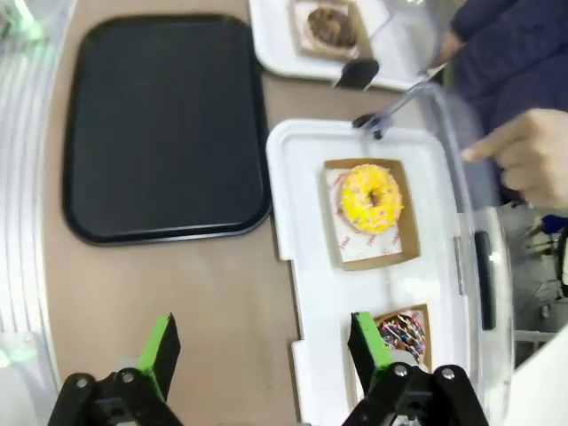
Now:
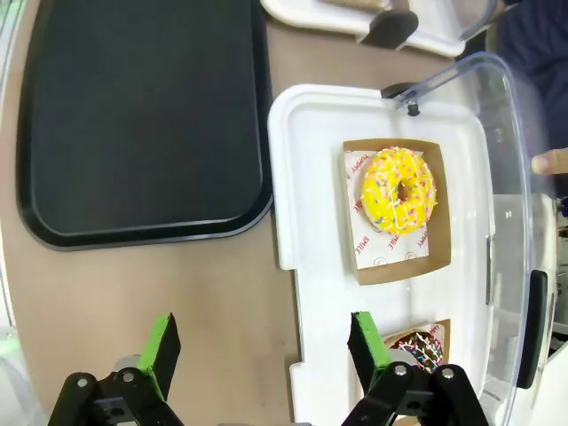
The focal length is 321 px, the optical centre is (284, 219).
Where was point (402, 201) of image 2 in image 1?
[374, 205]
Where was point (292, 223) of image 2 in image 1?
[288, 222]
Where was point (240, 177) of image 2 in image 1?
[245, 190]
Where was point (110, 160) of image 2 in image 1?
[142, 175]
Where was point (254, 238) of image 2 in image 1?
[257, 237]
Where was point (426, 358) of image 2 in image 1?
[409, 337]
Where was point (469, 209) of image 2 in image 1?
[434, 214]
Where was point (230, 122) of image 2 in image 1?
[236, 149]
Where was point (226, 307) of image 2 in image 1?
[237, 294]
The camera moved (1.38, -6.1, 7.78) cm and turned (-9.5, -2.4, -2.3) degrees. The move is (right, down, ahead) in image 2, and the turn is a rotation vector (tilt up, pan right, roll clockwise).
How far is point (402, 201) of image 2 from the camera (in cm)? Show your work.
In image 1: (374, 205)
Lens distortion: too large to triangulate
Depth ≈ 32.0 cm
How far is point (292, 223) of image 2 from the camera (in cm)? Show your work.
In image 1: (288, 222)
Lens distortion: small
Corrected for the turn = (288, 222) rotated by (9.5, 2.4, 2.3) degrees = (303, 169)
Shift in y = 169 − 223 = -54 px
Pixels from centre = 169 − 219 = -50 px
Depth = (focal length × move down − pixels from centre × move ahead) / shift = (321 × (-6.1) − (-50) × 7.78) / (-54) = (-1958.1 − (-389)) / (-54) = -1569.1 / (-54) = 29.1 cm
